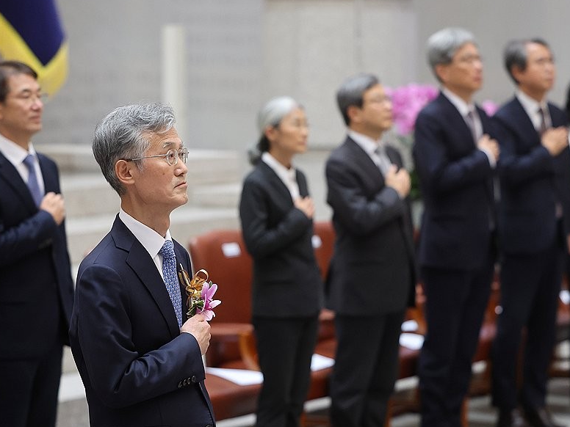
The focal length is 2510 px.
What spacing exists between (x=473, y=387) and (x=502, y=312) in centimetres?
158

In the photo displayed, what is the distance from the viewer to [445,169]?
11.1 meters

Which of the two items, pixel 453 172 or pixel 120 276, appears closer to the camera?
pixel 120 276

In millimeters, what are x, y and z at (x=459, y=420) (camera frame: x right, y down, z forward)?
(826, 979, 11888)

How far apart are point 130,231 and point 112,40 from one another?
591 inches

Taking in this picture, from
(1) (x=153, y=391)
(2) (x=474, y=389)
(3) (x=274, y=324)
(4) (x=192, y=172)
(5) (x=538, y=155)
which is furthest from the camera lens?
(4) (x=192, y=172)

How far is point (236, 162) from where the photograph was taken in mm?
17846

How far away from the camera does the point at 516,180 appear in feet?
39.2

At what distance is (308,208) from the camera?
995 cm

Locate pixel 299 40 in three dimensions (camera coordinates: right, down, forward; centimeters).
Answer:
(9, -109, 1589)

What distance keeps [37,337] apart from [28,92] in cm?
86

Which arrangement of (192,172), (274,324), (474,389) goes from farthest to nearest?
1. (192,172)
2. (474,389)
3. (274,324)

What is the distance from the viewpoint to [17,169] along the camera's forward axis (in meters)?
8.69

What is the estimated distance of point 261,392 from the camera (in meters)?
10.1

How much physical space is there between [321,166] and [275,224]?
5.97 m

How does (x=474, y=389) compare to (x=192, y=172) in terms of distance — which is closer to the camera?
(x=474, y=389)

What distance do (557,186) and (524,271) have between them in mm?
479

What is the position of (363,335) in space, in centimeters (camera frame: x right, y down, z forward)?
(33, 52, 1063)

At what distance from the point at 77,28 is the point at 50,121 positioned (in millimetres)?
850

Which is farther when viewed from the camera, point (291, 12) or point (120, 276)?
point (291, 12)

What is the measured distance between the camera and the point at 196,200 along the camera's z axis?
1625 centimetres

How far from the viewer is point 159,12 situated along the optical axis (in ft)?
66.5

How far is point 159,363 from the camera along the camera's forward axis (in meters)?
5.48
